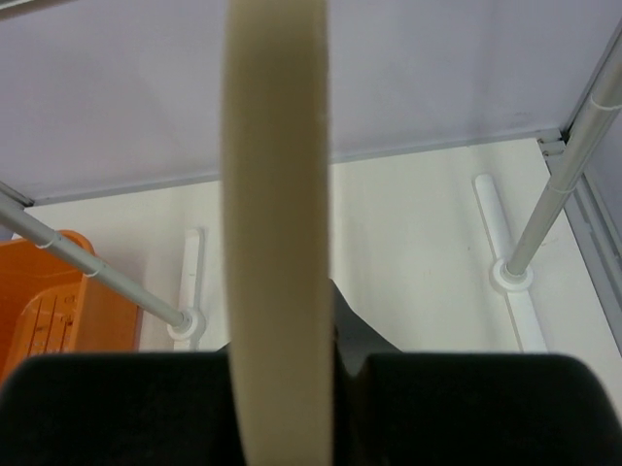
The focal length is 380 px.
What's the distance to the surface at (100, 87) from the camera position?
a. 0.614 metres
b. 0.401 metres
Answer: a
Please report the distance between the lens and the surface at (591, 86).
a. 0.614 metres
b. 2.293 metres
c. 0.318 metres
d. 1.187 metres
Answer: a
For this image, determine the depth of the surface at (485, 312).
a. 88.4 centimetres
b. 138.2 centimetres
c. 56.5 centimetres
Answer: c
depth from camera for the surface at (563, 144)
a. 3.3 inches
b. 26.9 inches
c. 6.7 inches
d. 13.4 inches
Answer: b
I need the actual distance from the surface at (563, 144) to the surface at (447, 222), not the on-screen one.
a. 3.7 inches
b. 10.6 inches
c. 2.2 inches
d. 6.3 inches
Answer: b
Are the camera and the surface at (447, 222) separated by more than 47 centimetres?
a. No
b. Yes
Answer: b
